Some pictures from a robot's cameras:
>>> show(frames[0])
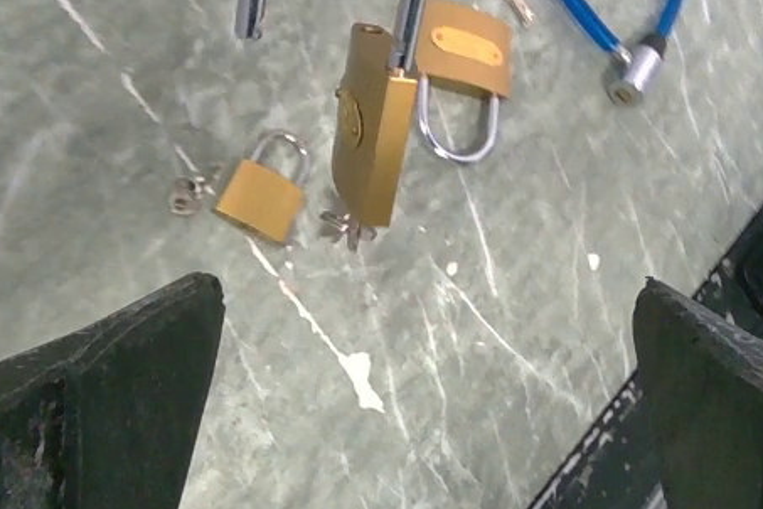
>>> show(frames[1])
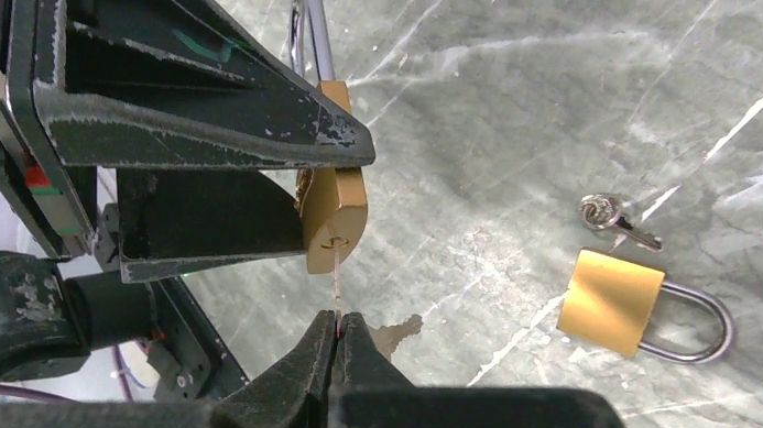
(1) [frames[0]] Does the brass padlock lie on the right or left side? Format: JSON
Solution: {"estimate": "left"}
